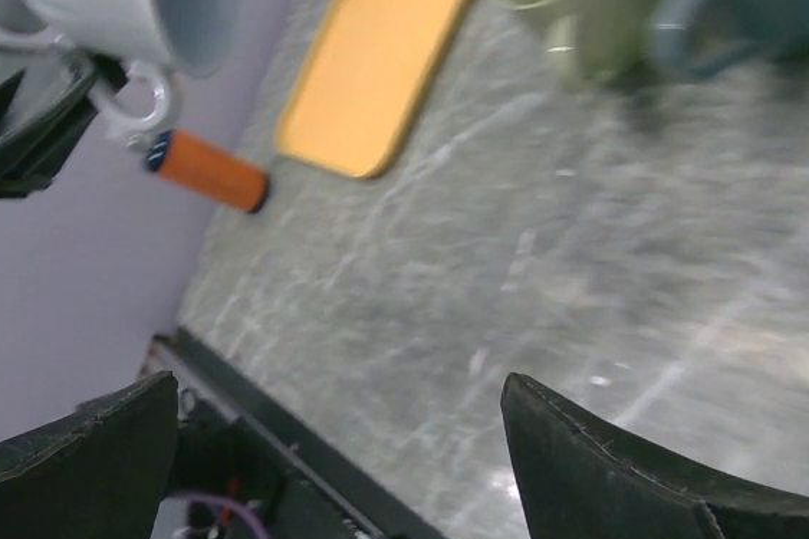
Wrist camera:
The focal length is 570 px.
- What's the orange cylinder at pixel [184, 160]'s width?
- The width across the orange cylinder at pixel [184, 160] works out to 5.1 centimetres.
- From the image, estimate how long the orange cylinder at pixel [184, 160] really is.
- The object referred to as the orange cylinder at pixel [184, 160] is roughly 13.3 centimetres long.
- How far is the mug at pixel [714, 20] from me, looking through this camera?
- The mug at pixel [714, 20] sits 25.8 centimetres from the camera.
